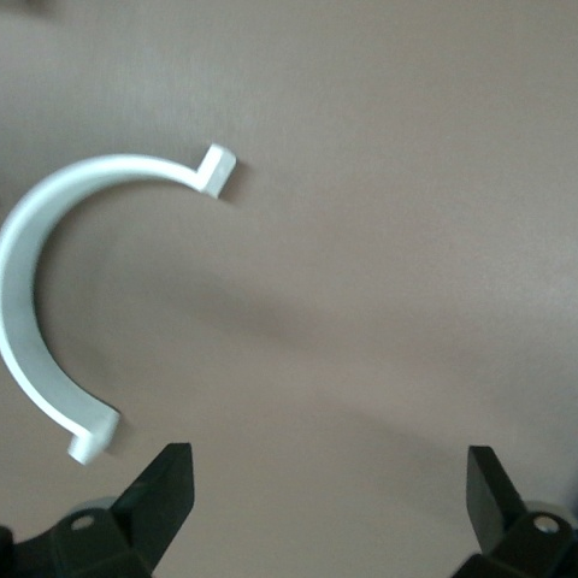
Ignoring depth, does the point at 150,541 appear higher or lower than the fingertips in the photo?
Lower.
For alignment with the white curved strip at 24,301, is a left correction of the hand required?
Yes.
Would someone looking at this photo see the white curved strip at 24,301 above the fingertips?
Yes.
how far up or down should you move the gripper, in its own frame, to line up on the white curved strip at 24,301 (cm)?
Up: 5 centimetres.
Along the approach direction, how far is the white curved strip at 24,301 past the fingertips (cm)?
~11 centimetres.
